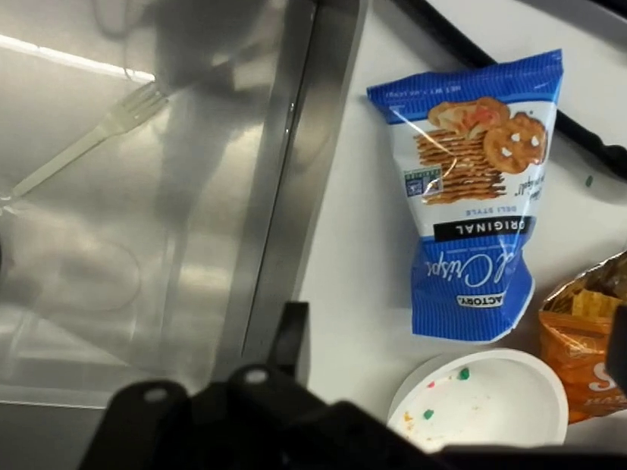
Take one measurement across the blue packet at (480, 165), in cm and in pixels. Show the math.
Real span: about 16.2 cm
Endpoints: (464, 71), (509, 330)
Span in pixels = sqrt((509 - 464)^2 + (330 - 71)^2) = 263 px
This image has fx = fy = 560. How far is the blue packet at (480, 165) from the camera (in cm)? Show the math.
Distance = focal length * real span / span in pixels = 560 * 16.2 / 263 = 34.5 cm
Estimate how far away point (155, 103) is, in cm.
49.6
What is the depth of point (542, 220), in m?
0.425
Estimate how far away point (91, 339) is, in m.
0.545
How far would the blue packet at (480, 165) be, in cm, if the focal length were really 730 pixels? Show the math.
Distance = focal length * real span / span in pixels = 730 * 16.2 / 263 = 45.0 cm
